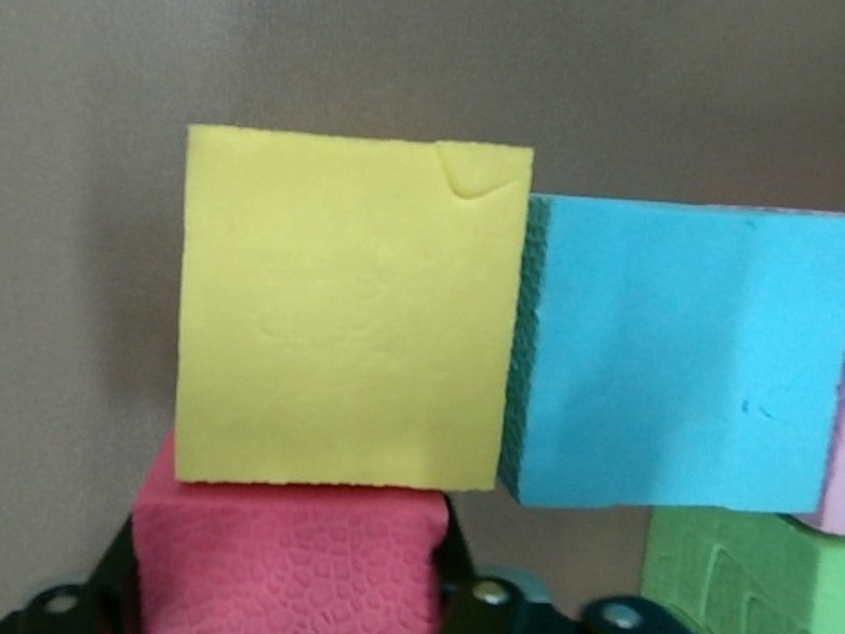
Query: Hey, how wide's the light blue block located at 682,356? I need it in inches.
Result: 2.4 inches wide.
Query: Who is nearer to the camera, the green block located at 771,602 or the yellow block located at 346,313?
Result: Going with the yellow block.
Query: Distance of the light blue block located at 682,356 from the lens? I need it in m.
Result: Roughly 0.127 metres.
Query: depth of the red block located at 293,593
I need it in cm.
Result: Its depth is about 13.2 centimetres.
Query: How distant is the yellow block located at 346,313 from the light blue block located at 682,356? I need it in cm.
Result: Roughly 6.2 centimetres.
